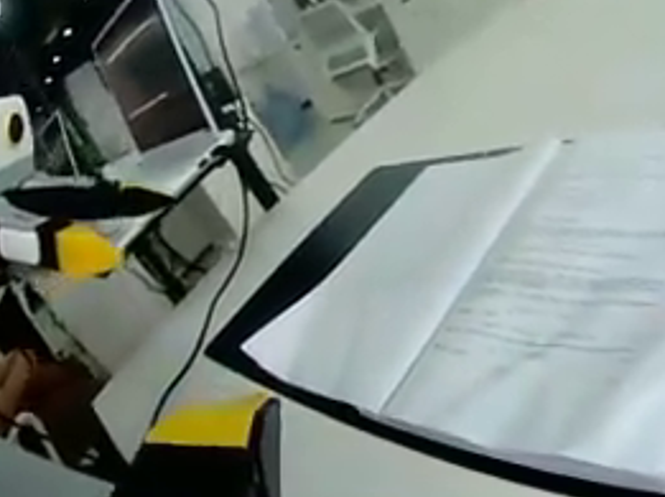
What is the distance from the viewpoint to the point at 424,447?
0.29 metres

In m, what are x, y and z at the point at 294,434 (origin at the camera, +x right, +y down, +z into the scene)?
(-0.033, 0.130, 0.367)

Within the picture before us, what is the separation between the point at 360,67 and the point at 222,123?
2.85 metres

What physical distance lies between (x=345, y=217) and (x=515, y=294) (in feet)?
1.03

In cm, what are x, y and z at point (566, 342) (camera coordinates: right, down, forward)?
(12.4, 5.4, 27.1)

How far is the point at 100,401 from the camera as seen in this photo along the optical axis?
62.1cm

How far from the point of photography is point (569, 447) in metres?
0.22

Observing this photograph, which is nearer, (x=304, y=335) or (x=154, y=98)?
(x=304, y=335)

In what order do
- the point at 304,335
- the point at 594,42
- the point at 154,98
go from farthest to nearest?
the point at 154,98 > the point at 594,42 > the point at 304,335

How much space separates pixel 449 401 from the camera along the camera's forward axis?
0.29 m

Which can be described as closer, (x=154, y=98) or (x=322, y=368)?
(x=322, y=368)

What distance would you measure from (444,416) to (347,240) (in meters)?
0.30

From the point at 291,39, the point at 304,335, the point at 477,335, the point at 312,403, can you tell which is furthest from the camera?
the point at 291,39

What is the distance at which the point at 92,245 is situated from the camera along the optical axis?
0.32m

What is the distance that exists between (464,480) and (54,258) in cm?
27.4

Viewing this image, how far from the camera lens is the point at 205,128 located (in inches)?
27.97

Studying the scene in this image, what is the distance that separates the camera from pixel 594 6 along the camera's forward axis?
77.0 centimetres

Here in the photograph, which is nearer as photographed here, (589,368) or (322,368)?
(589,368)

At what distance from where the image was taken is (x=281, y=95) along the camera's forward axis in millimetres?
4246

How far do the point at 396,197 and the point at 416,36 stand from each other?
8.459ft

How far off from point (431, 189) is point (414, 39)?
262.5 centimetres

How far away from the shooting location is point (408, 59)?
10.157 ft

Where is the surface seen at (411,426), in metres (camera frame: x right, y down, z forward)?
(0.041, 0.104, 0.300)
